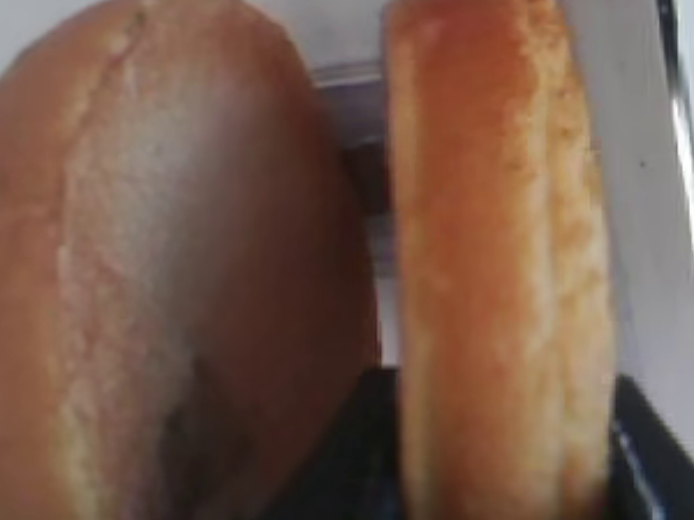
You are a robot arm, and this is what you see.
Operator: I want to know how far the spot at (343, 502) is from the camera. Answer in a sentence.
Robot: The depth is 3.6 inches.
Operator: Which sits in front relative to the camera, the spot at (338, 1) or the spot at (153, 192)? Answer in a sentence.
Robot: It's the spot at (153, 192).
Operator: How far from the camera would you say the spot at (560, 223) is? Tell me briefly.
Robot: About 3.5 inches.
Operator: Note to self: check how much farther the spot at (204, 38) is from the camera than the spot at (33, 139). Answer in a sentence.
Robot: The spot at (204, 38) sits 1.0 inches further back.
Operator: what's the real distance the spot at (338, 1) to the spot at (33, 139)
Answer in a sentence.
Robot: I get 3.0 inches.
